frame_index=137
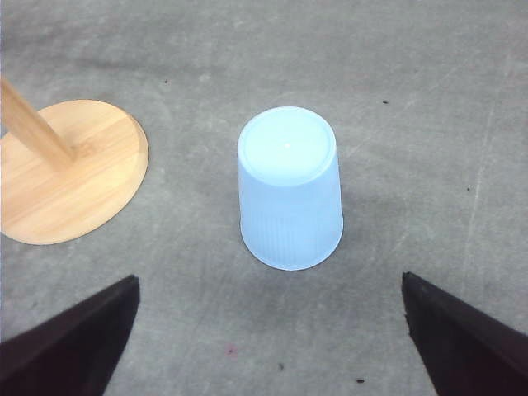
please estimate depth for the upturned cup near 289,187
20.4 centimetres.
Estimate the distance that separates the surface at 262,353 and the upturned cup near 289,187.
13.0 centimetres.
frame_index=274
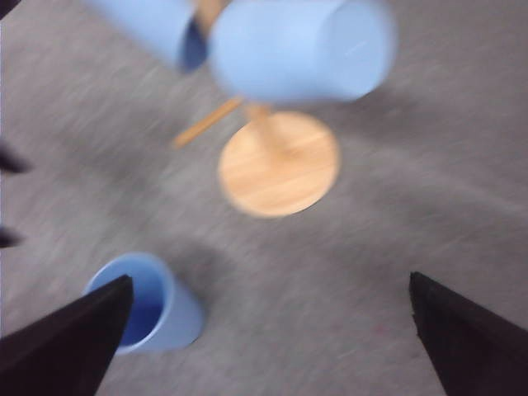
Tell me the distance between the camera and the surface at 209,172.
49.6 centimetres.
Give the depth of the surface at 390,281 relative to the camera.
38.2 centimetres.
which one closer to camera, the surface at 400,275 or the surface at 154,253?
The surface at 400,275.
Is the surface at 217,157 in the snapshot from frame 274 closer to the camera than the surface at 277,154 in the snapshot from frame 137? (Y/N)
N.
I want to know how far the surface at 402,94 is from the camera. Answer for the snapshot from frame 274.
48.6 centimetres.
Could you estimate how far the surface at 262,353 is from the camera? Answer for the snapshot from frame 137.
26.3 centimetres.
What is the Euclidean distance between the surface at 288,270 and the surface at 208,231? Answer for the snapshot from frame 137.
7.5 centimetres.
